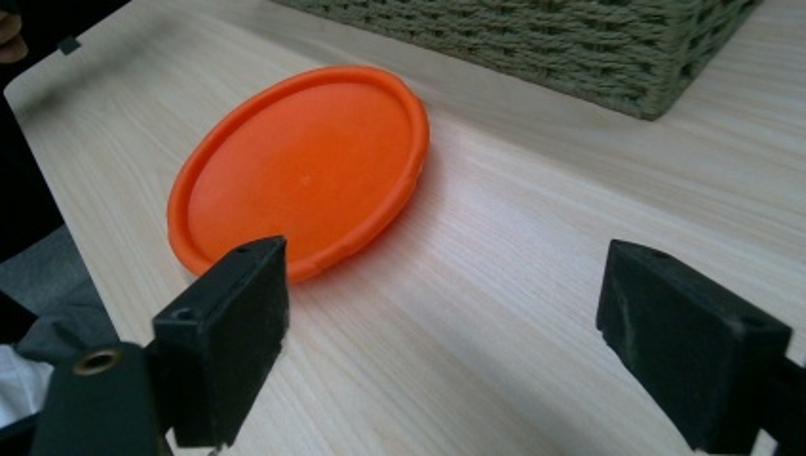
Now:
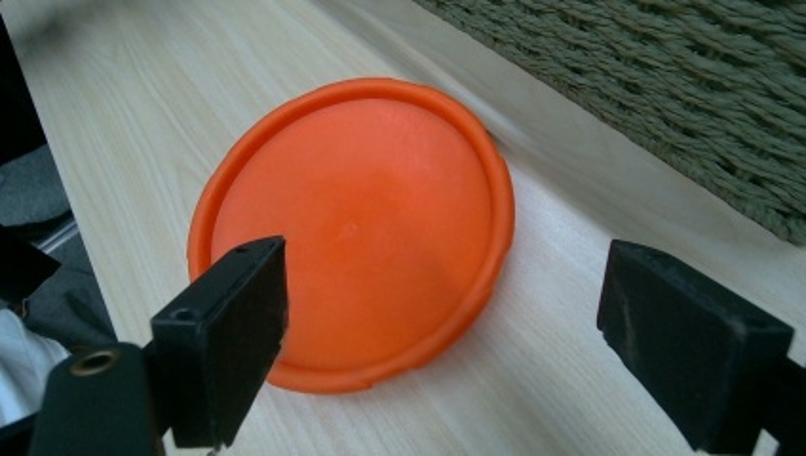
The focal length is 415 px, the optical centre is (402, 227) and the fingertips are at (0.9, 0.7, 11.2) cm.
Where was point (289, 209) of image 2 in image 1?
[255, 178]
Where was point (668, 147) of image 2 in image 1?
[545, 72]
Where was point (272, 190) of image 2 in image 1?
[239, 165]
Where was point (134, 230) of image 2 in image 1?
[120, 224]
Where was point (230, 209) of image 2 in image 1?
[203, 188]
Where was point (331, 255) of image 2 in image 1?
[290, 201]
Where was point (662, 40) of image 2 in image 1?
out of view
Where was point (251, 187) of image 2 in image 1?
[221, 165]
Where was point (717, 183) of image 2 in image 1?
[584, 88]
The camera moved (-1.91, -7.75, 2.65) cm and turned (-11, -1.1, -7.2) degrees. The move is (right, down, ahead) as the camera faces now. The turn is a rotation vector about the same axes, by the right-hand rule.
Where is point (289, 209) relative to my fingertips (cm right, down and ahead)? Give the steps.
In image 1: (255, 178)
Lens distortion: small
With the camera's turn undone = (255, 178) rotated by (11, 1.1, 7.2) degrees = (270, 76)
Shift in y = 76 − 209 = -133 px
Pixels from centre = 76 − 227 = -151 px
Depth = (focal length × move down − pixels from centre × move ahead) / shift = (415 × (-7.75) − (-151) × 2.65) / (-133) = (-3216.25 − (-400.15)) / (-133) = -2816.1 / (-133) = 21.2 cm
Right of the camera = (x − centre x) × depth / focal length = (289 − 402) × 21.2 / 415 = -5.8 cm
Down from the camera = (y − centre y) × depth / focal length = (209 − 227) × 21.2 / 415 = -0.9 cm
Offset = (right, down, depth) − fingertips = (-5.8, -0.9, 21.2) − (0.9, 0.7, 11.2) = (-6.7, -1.6, 10.0) cm
Between the fingers? no
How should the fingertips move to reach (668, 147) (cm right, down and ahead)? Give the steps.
In image 1: (545, 72)
Lens distortion: small
With the camera's turn undone = (545, 72) rotated by (11, 1.1, 7.2) degrees = (593, -6)
Shift in y = -6 − 147 = -153 px
Pixels from centre = -6 − 227 = -233 px
Depth = (focal length × move down − pixels from centre × move ahead) / shift = (415 × (-7.75) − (-233) × 2.65) / (-153) = (-3216.25 − (-617.45)) / (-153) = -2598.8 / (-153) = 17.0 cm
Right of the camera = (x − centre x) × depth / focal length = (668 − 402) × 17.0 / 415 = 10.9 cm
Down from the camera = (y − centre y) × depth / focal length = (147 − 227) × 17.0 / 415 = -3.3 cm
Offset = (right, down, depth) − fingertips = (10.9, -3.3, 17.0) − (0.9, 0.7, 11.2) = (10.0, -4.0, 5.8) cm
Between the fingers? no
